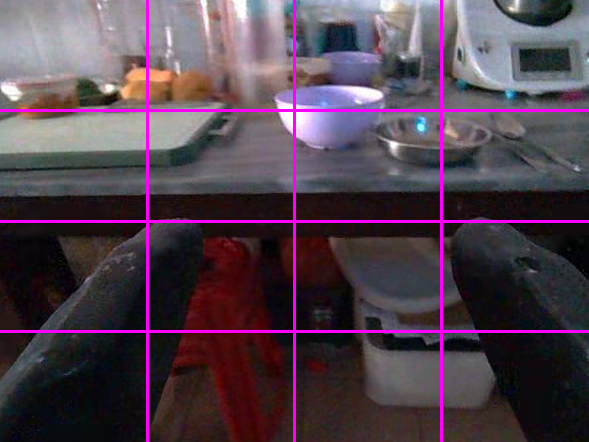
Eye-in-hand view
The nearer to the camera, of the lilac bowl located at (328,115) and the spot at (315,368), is the lilac bowl located at (328,115).
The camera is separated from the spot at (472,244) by 9 centimetres.
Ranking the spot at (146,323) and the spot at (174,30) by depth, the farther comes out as the spot at (174,30).
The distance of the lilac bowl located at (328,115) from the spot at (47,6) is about 90 centimetres.
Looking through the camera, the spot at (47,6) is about 96 centimetres away.
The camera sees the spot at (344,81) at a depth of 82 centimetres.
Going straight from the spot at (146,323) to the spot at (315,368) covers 105 centimetres.
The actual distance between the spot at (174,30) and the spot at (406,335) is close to 83 centimetres.
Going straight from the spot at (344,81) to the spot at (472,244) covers 79 centimetres.
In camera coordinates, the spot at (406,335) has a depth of 83 centimetres.
